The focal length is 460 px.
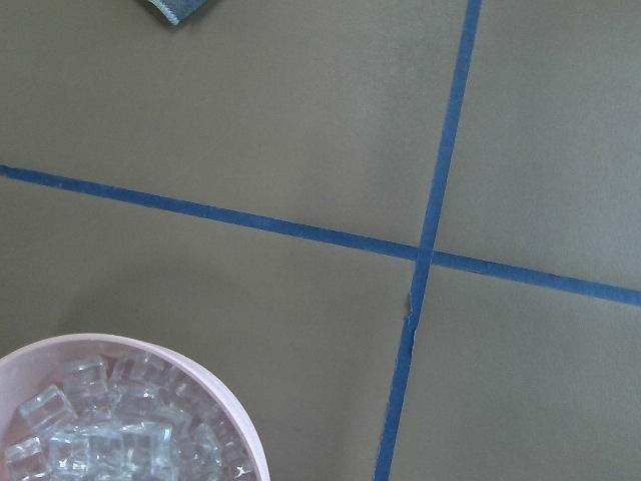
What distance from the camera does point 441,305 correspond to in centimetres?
32.9

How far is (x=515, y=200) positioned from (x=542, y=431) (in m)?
0.159

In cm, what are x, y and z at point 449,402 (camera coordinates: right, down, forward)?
(8.8, 11.3, 32.0)

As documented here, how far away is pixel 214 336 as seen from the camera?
0.342 meters

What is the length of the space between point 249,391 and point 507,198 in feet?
0.759

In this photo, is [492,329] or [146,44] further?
[146,44]

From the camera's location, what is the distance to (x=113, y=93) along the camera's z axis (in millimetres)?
374

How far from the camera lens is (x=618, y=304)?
317 mm

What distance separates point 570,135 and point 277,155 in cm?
21.4

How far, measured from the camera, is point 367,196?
0.343 m

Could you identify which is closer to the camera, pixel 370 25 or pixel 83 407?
pixel 83 407

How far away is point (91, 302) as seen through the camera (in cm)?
35.5

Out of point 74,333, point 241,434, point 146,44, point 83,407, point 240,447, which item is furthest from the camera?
point 146,44

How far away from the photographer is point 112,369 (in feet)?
0.983

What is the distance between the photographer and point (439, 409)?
32.0 cm

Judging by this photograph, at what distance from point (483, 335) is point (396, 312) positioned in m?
0.062

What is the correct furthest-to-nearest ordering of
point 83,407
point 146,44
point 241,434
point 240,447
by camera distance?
1. point 146,44
2. point 83,407
3. point 240,447
4. point 241,434

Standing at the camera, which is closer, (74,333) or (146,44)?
(74,333)

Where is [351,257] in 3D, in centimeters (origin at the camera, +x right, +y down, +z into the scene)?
(2.1, 1.3, 33.9)

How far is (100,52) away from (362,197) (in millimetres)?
247

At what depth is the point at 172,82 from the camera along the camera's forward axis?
1.214 feet

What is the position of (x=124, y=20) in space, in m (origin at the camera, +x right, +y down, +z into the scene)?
(-0.163, -0.180, 0.381)

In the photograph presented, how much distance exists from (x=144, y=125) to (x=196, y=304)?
148 mm
